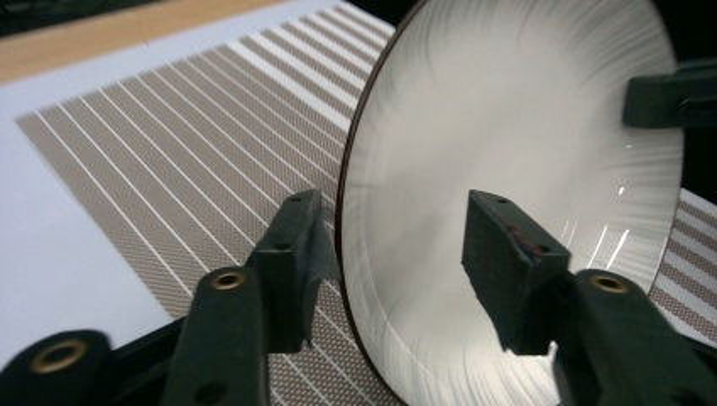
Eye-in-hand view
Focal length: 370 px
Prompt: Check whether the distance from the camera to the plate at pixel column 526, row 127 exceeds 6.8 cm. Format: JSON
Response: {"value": true}

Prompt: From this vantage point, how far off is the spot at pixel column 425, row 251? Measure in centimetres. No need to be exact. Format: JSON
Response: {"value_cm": 15}

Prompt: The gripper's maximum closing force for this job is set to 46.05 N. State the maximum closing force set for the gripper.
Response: 46.05 N

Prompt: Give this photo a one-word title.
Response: Grasp

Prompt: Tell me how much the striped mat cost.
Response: Can't tell from the photo.

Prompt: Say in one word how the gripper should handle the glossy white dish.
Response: Gently

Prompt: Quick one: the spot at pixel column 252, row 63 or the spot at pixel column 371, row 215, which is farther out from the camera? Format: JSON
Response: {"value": "spot at pixel column 252, row 63"}

